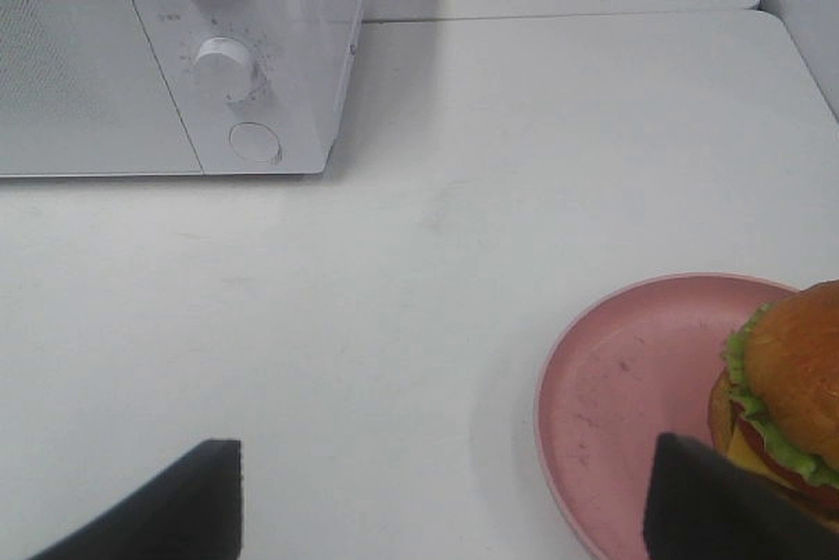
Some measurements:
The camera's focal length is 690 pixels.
Relative to the gripper's current aim, how far over and up or down is the microwave at pixel (167, 85), in mm?
Answer: left 178mm and up 43mm
What's the spacing between the jaw tips and the burger at pixel (818, 377), in mm?
Answer: 205mm
Horizontal alignment with the round pink plate at pixel (610, 403) requires moving which way, left or right?
Answer: right
